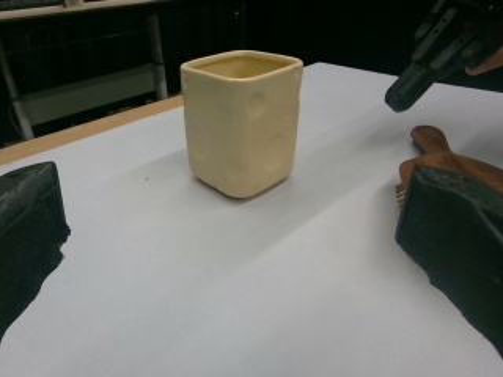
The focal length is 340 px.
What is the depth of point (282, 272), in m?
0.23
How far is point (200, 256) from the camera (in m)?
0.25
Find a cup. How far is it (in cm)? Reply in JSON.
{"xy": [241, 84], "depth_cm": 24.3}
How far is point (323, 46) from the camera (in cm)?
116.7
